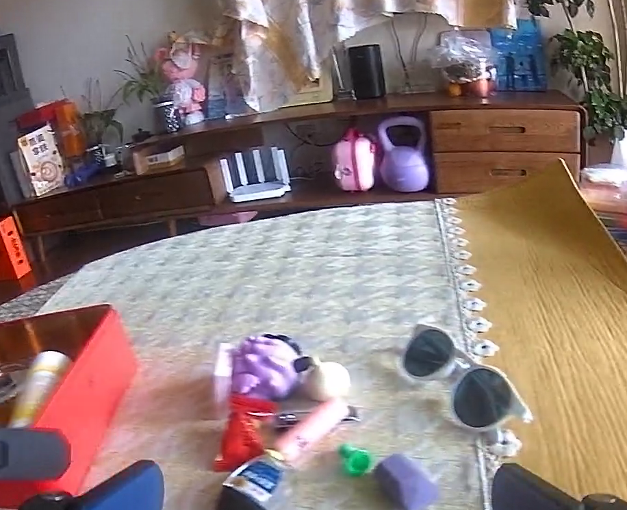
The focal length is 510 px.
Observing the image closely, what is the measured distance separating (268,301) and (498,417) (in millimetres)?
279

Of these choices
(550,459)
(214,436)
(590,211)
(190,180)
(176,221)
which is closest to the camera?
(550,459)

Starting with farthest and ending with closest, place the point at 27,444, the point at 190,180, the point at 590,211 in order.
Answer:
the point at 190,180 → the point at 590,211 → the point at 27,444

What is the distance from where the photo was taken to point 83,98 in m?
2.297

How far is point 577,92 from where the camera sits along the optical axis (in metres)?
1.613

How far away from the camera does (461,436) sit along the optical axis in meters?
0.299

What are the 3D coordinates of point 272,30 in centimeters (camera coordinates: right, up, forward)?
(-16.2, 87.8, 184.5)

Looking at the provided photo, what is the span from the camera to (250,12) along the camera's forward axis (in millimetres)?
1769

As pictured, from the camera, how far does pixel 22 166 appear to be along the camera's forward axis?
2204mm

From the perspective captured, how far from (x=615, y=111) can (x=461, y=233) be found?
1.250 meters

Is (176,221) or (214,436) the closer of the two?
(214,436)

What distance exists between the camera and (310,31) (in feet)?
5.899

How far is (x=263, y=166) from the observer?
2054 mm

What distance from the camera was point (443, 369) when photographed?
0.341 m

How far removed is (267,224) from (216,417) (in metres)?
0.406

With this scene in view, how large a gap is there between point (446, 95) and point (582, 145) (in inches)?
20.28

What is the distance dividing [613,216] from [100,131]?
234.8 cm

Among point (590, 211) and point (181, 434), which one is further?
point (590, 211)

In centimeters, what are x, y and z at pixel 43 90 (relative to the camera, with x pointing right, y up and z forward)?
(-141.0, 93.0, 234.3)

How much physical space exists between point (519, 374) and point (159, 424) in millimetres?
274

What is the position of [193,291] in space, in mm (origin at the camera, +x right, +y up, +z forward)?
(-136, -39, 567)

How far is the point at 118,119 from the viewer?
2294 mm

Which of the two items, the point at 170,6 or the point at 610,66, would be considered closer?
the point at 610,66
